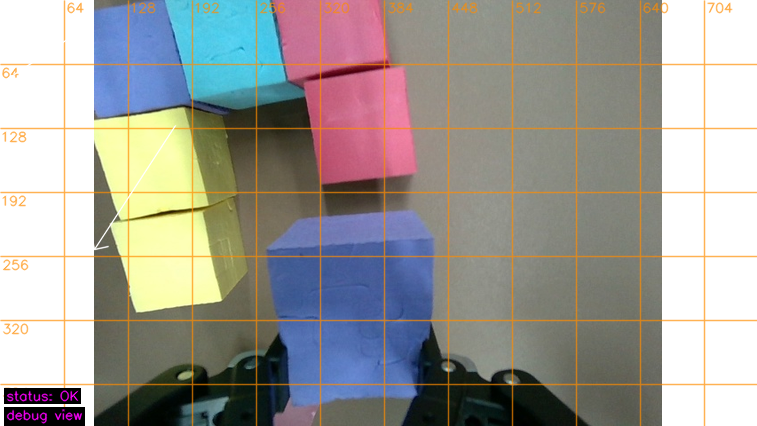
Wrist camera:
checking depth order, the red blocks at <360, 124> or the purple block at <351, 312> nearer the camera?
the purple block
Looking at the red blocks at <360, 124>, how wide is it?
5.8 centimeters
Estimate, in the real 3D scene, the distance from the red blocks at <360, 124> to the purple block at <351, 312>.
11.6 centimeters
